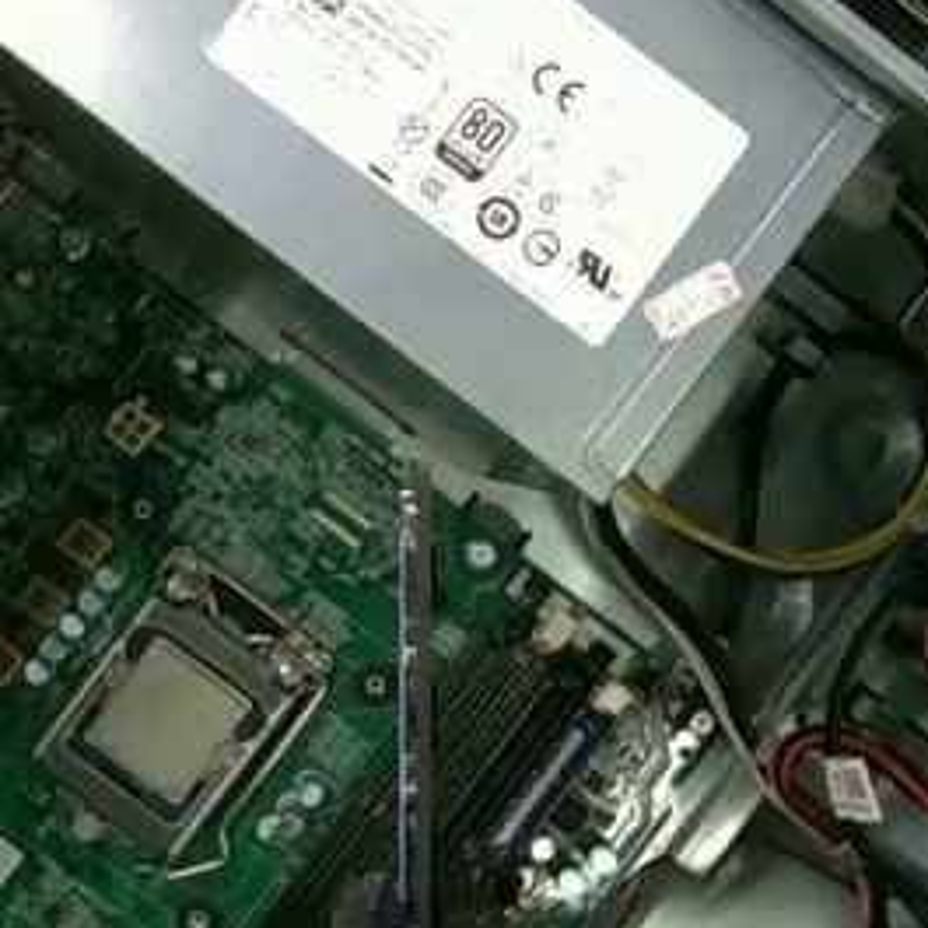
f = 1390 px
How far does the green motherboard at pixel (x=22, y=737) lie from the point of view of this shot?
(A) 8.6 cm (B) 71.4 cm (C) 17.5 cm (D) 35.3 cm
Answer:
D
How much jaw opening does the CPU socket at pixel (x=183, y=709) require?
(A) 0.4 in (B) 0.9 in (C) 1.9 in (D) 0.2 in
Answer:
C
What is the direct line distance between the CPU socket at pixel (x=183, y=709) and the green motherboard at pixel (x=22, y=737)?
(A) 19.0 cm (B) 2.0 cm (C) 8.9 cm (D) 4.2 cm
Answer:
D
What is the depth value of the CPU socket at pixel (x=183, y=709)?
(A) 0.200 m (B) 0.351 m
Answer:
B
